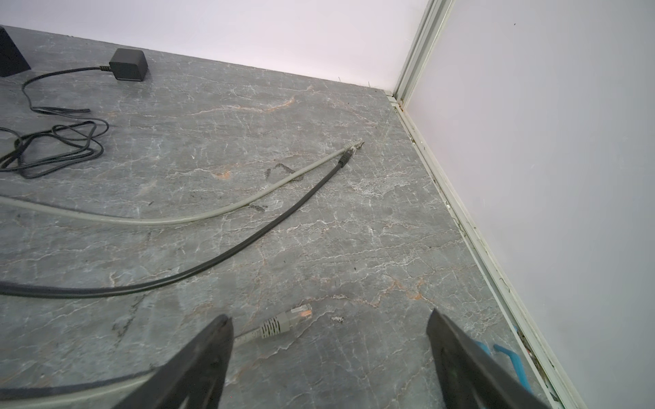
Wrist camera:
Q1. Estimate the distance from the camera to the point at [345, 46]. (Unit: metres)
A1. 0.510 meters

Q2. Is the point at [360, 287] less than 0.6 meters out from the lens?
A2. yes

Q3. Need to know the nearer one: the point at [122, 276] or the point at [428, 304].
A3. the point at [122, 276]

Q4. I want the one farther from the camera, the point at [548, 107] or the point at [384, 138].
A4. the point at [384, 138]

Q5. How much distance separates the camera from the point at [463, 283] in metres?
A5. 0.261 meters

